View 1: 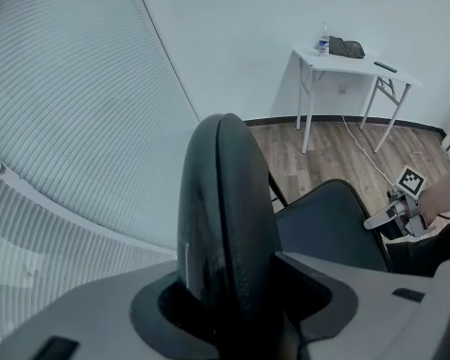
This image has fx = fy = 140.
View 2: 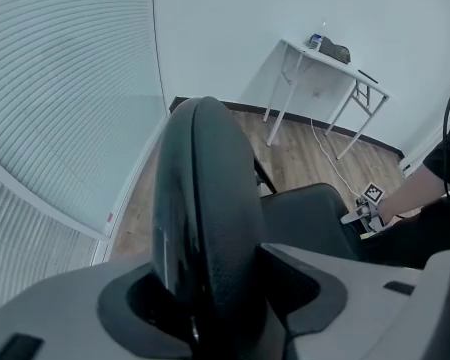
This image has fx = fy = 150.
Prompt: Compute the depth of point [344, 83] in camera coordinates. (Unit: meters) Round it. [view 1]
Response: 0.93 metres

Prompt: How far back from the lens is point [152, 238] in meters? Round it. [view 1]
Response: 0.74 metres

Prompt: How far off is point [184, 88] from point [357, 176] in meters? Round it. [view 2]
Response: 1.92 metres

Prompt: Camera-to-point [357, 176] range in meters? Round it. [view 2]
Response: 1.21 metres

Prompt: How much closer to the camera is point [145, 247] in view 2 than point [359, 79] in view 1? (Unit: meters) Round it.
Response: 0.14 metres

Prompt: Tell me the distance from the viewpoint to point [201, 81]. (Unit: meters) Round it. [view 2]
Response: 1.24 metres

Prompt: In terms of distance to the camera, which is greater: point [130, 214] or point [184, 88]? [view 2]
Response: point [184, 88]

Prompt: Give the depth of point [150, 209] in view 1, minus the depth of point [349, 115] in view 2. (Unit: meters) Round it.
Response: -0.59 metres

